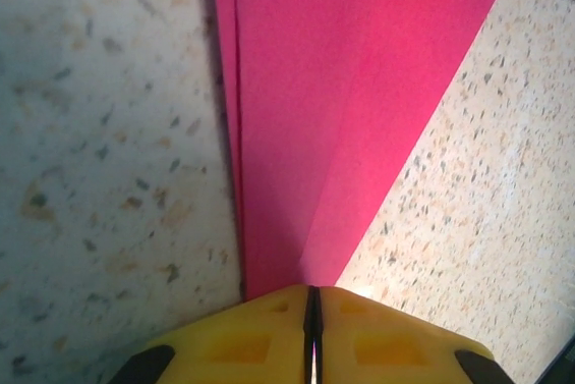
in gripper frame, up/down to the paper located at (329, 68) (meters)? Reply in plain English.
For the arm to point straight at the paper located at (329, 68), its up/down shift in the gripper's own frame is 0.053 m up.
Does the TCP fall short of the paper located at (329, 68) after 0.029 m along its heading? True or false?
False
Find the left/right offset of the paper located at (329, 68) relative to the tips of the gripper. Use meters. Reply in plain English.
To be in line with the paper located at (329, 68), the fingertips should slide 0.003 m to the right.
